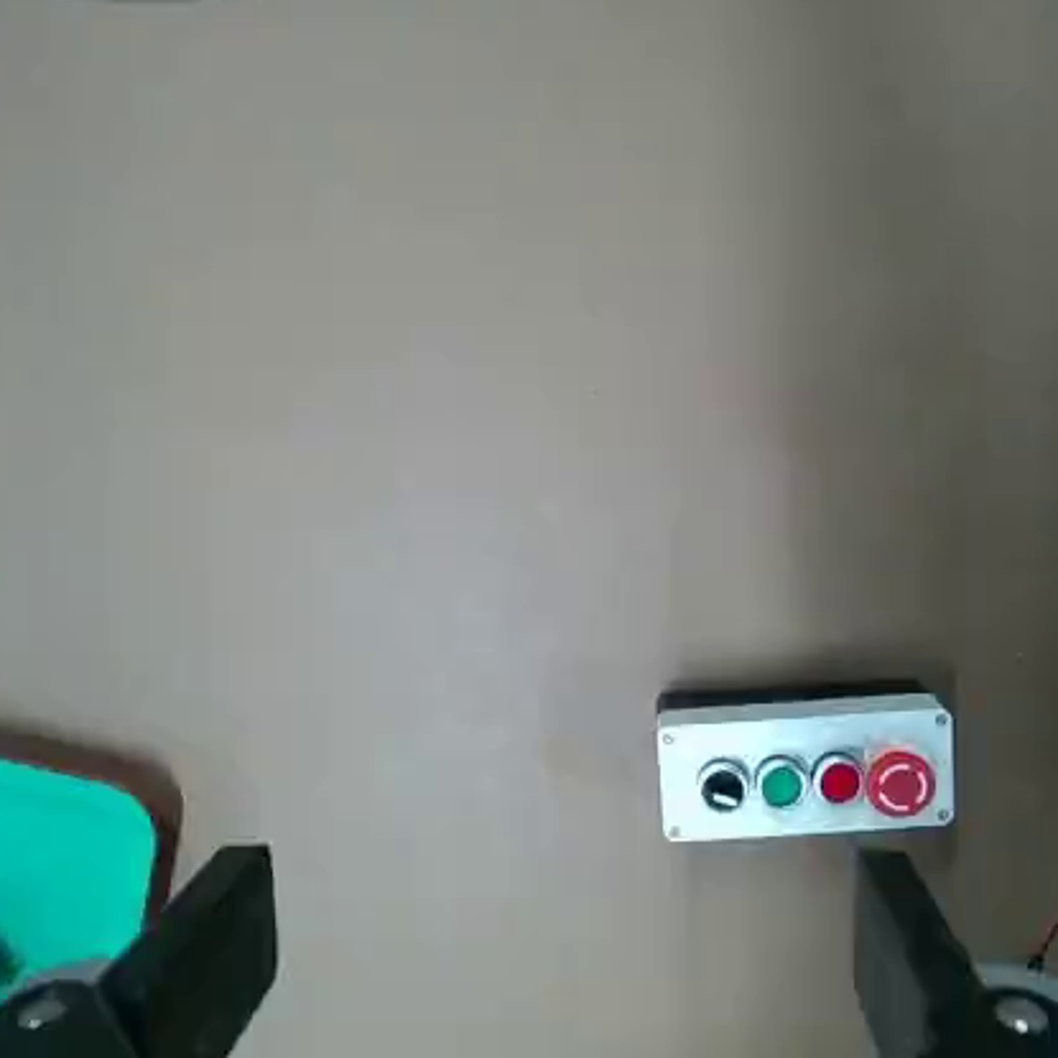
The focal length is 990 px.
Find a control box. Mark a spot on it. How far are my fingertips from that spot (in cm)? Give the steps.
Where the fingertips would meet: at (571, 865), depth: about 15.6 cm
Control box: at (814, 766), depth: about 57.0 cm
Ahead = object depth - fingertip depth = 57.0 - 15.6 = 41.4 cm
Right of the fingertips: about 11.8 cm
Down from the fingertips: about 7.7 cm
Distance = sqrt(ahead^2 + right^2 + down^2) = sqrt(41.4^2 + 11.8^2 + 7.7^2) = 43.7 cm
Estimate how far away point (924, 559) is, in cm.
62.1
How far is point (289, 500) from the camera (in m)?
0.629
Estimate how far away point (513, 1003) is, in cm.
67.1
